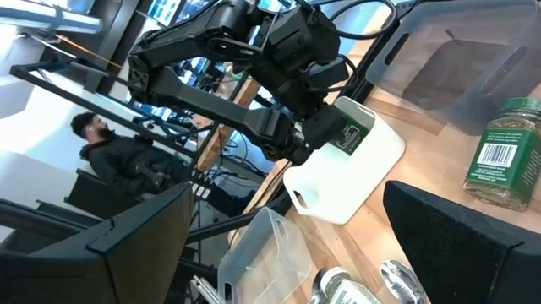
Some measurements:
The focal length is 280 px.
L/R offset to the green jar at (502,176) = 21 cm right
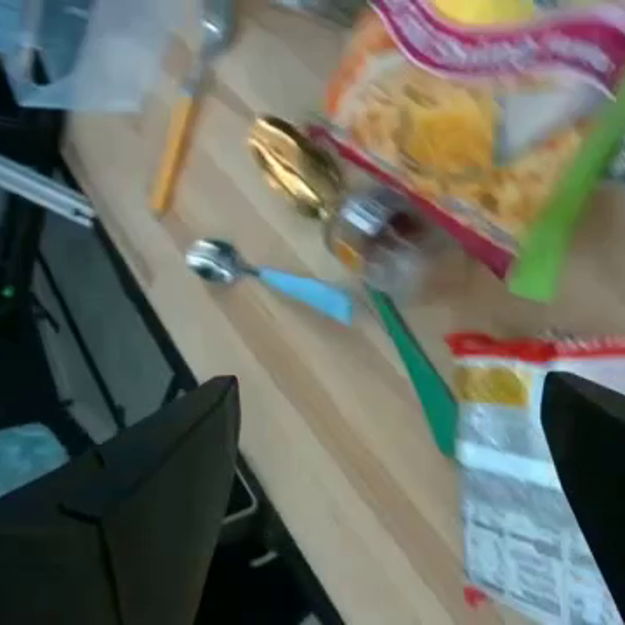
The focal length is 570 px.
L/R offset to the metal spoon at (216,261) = 10 cm left
